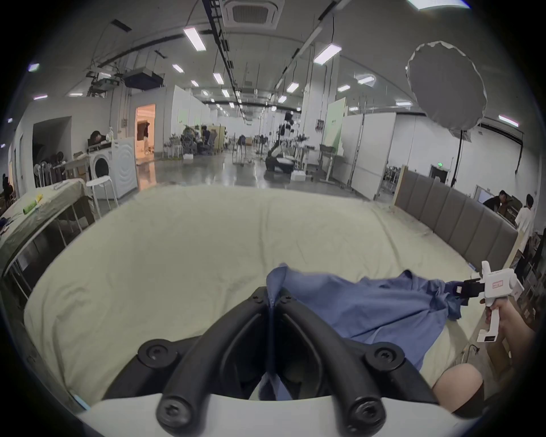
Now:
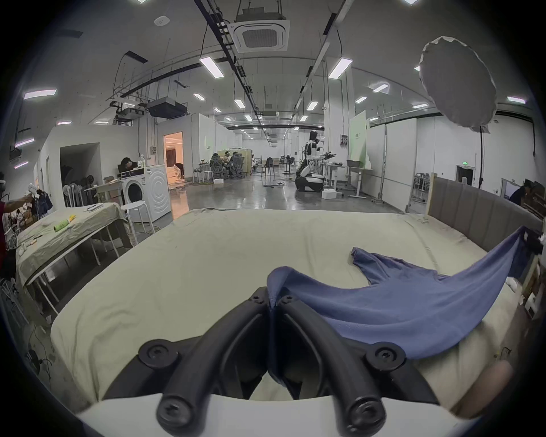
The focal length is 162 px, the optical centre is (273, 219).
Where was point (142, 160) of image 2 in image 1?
[110, 132]
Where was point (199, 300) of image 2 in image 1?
[147, 274]
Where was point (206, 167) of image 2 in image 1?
[176, 141]
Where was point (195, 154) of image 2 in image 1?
[166, 127]
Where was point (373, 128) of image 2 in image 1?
[351, 117]
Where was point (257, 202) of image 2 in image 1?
[227, 180]
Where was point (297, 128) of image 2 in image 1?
[274, 108]
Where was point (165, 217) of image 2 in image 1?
[130, 193]
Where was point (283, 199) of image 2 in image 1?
[252, 178]
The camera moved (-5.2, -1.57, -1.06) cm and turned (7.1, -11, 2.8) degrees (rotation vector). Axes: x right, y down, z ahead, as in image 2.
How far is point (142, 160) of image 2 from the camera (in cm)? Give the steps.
Match in image 1: (110, 132)
Lens distortion: too large to triangulate
Estimated depth ≈ 178.1 cm
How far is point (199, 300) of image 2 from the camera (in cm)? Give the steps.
Match in image 1: (147, 274)
Lens distortion: too large to triangulate
Estimated depth ≈ 34.5 cm
